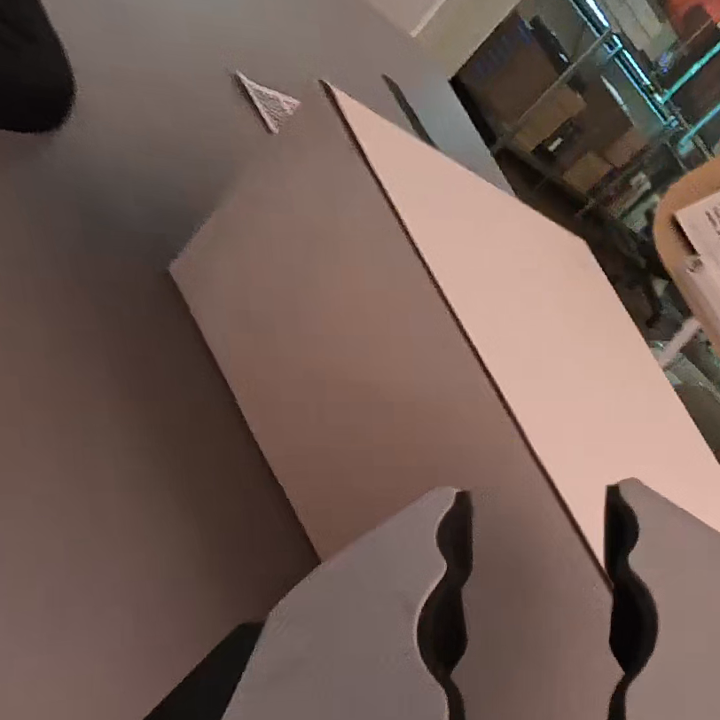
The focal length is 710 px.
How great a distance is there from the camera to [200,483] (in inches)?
10.91

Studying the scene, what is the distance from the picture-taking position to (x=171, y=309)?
1.091 feet

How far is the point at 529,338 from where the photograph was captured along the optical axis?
0.929 feet

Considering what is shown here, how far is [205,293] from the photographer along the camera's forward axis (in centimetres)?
33.4

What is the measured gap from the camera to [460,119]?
0.86m

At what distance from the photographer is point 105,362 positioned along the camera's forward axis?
290mm

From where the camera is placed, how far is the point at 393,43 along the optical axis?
840 millimetres

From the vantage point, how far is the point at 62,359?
0.912 ft
